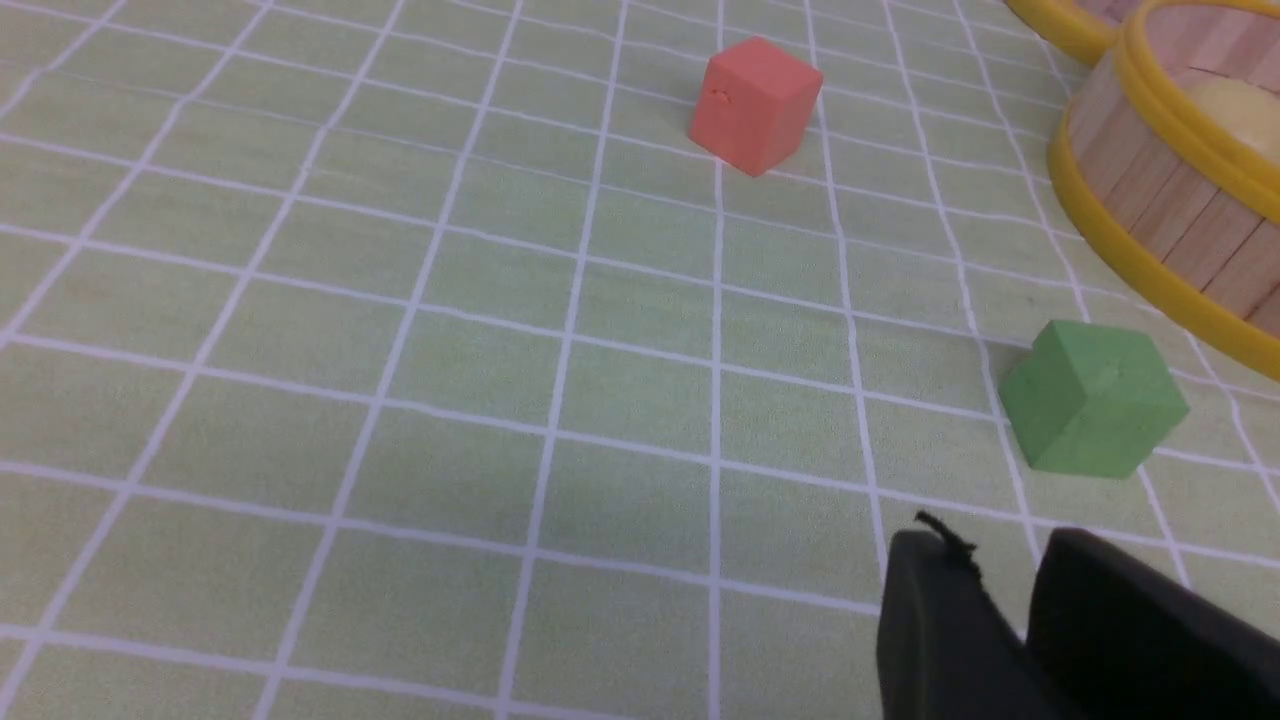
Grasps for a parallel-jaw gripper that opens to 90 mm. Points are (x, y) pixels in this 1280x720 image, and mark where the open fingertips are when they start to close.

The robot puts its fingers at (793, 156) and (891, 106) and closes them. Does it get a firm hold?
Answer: No

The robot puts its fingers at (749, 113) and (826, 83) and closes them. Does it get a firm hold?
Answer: No

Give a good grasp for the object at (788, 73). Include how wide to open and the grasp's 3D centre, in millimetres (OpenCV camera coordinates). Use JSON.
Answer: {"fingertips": [[694, 96], [804, 162]], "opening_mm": 57, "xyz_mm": [43, -100, 373]}

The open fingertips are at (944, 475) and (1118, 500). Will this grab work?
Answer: No

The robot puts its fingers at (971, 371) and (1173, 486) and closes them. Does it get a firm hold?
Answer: Yes

